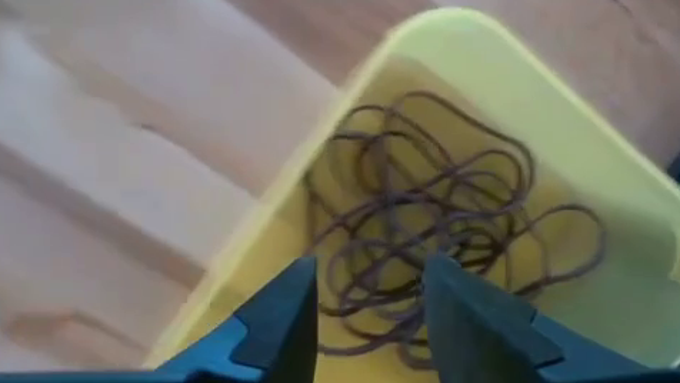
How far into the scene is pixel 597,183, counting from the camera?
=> 6.6 inches
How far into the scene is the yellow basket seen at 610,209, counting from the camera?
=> 6.8 inches
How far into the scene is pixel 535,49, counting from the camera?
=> 6.8 inches
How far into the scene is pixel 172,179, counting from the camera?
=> 6.8 inches
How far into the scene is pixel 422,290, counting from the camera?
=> 7.5 inches
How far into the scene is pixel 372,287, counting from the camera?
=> 7.5 inches
